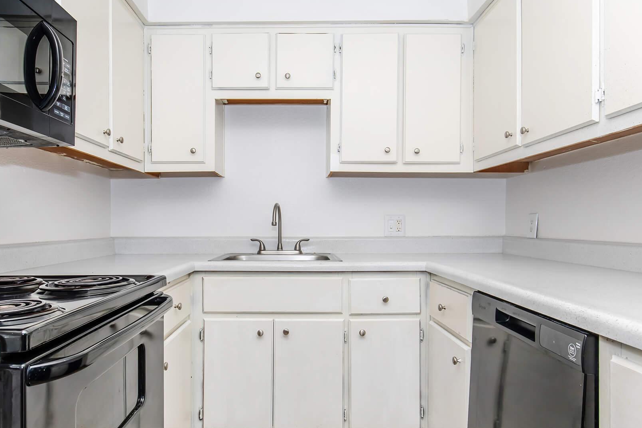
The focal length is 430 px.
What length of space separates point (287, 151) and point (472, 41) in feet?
3.69

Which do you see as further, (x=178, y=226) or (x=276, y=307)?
(x=178, y=226)

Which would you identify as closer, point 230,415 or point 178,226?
point 230,415

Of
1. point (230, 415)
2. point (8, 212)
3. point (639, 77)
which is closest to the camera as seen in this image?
point (639, 77)

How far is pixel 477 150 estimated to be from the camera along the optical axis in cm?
227

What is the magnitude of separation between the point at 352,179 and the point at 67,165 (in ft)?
4.86

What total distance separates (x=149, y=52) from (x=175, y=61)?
0.14 m

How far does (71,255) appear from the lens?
1932mm

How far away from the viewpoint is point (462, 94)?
7.61ft

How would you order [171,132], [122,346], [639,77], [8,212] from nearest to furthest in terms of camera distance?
[122,346]
[639,77]
[8,212]
[171,132]

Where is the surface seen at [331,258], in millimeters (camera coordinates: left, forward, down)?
(-55, 2329, 246)

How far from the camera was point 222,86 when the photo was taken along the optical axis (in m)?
2.25

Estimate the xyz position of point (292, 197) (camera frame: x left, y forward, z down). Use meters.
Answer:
(0.17, 2.54, -0.09)

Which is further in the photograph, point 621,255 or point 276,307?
point 276,307

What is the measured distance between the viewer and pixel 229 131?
2531mm

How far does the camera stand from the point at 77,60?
4.89 ft

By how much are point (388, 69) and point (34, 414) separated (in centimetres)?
210

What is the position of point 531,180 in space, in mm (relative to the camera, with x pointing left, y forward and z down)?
(-1093, 2331, -169)

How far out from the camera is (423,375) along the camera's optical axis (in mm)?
1949

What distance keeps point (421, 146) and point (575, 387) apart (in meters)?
1.57

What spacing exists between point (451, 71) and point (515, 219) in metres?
0.89

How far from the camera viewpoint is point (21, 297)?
0.95 meters

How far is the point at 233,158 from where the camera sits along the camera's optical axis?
253cm
